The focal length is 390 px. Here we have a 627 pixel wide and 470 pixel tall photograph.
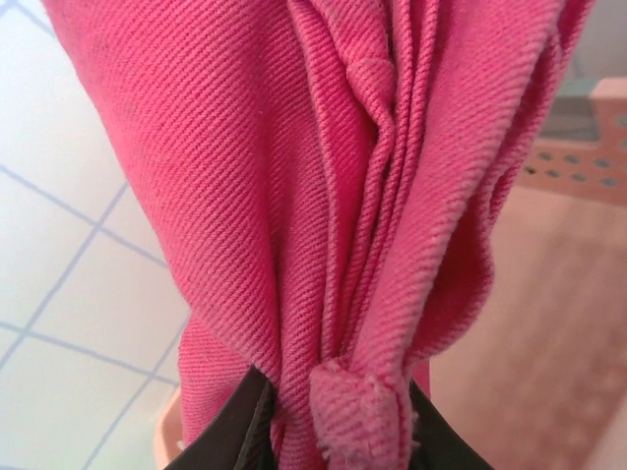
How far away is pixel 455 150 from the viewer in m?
0.06

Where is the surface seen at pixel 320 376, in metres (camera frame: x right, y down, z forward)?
(0.001, 0.025, 0.069)

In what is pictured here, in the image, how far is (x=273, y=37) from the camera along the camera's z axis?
0.227 ft

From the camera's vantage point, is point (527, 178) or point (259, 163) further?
point (527, 178)

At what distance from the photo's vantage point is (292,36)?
0.07m

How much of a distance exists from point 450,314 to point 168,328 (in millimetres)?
229

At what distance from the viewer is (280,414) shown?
2.63 inches

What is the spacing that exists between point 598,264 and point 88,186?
28.4cm

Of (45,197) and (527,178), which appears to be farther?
(527,178)

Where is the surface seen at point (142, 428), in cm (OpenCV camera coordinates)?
(-11.4, 12.9, 25.6)

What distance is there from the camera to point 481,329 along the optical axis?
0.22 meters

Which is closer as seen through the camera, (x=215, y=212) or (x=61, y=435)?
(x=215, y=212)

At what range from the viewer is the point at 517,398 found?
7.77 inches

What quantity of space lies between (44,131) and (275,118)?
0.19 m

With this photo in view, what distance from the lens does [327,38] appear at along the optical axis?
0.225 ft

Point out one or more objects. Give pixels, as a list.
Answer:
- long pants (324, 196)

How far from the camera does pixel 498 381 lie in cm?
20.6

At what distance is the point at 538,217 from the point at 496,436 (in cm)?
12.7
